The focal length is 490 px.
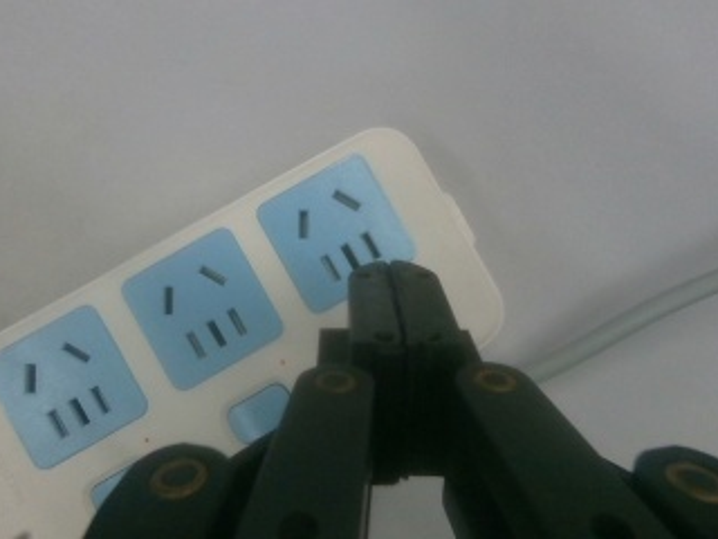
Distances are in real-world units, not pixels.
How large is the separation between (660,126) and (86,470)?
21.5 cm

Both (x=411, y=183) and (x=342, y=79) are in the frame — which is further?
(x=342, y=79)

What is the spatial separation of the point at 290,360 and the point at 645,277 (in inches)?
5.04

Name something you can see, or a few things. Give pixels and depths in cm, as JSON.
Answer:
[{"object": "power strip", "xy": [194, 326], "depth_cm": 13.2}]

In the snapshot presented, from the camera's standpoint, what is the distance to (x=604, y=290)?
0.173m

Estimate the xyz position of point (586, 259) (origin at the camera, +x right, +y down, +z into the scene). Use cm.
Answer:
(8.0, -0.4, 17.3)

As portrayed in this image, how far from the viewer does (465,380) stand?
0.071 metres

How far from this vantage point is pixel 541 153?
0.566 ft

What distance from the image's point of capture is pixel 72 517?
12.8 cm

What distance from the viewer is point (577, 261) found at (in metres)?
0.172

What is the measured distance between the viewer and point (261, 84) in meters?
0.166

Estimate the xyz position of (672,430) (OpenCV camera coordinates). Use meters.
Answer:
(0.109, 0.056, 0.172)

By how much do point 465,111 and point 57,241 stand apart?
0.145m

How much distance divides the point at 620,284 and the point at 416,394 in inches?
4.97

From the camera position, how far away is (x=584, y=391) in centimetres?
17.0

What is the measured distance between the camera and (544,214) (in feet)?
0.564

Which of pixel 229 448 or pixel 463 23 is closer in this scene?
pixel 229 448

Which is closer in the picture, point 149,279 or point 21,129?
point 149,279
